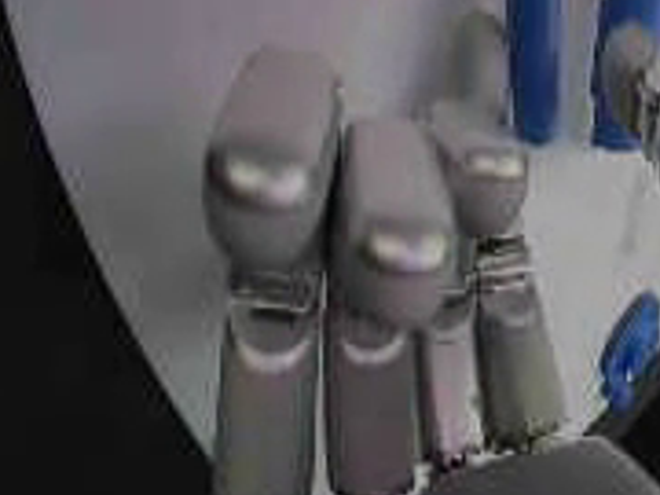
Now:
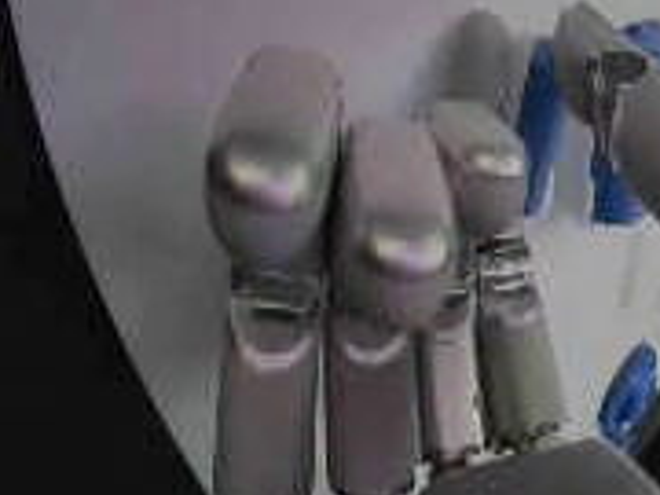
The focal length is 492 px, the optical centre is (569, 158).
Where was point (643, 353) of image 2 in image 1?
[646, 303]
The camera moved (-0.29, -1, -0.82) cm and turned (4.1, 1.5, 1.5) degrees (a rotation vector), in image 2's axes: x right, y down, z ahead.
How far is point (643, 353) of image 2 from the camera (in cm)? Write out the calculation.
Match in image 1: (646, 303)
Lens distortion: too large to triangulate
Estimated depth: about 33.7 cm
